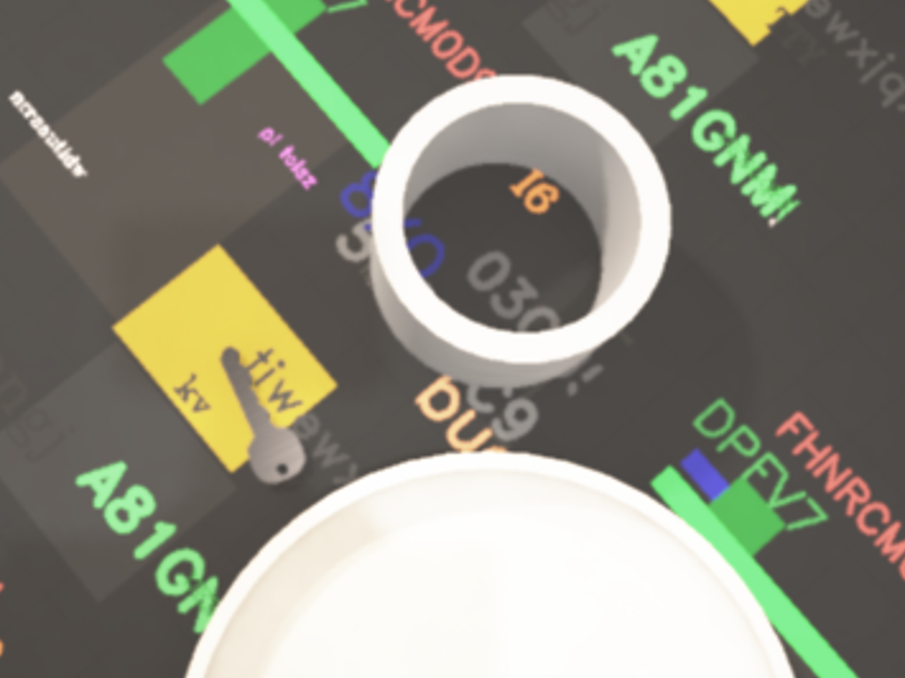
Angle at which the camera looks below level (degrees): 76
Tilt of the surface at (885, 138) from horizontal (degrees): 0
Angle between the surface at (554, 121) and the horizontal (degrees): 89
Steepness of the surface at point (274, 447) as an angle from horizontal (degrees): 0
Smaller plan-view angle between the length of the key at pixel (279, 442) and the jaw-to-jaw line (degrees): 65
